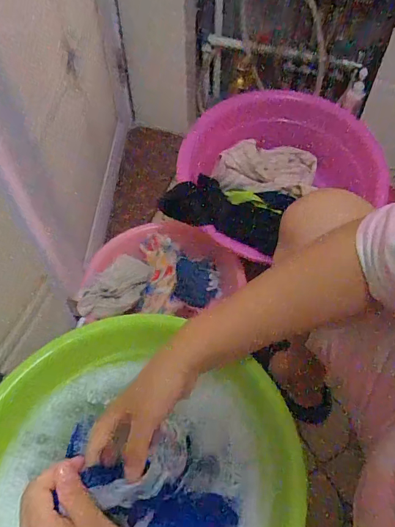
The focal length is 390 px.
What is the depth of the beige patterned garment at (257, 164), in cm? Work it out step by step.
Endpoints: (215, 163), (315, 174)
Actual span ≈ 23.2 cm
Span in the image = sqrt((315 - 215)^2 + (174 - 163)^2) = 101 px
Distance from the camera = focal length * actual span / span in the image = 390 * 23.2 / 101 = 89.6 cm
